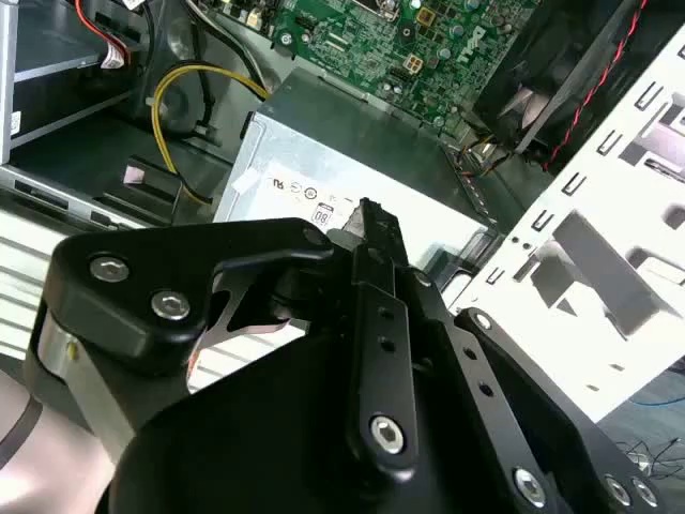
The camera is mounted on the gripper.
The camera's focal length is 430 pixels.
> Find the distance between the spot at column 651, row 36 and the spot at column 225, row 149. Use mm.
They're about 300 millimeters apart.
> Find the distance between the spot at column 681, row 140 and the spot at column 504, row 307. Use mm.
They're about 211 millimeters apart.
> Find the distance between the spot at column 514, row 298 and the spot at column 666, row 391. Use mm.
They're about 1749 millimeters apart.
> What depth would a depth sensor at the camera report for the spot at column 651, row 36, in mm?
Close to 168 millimeters.
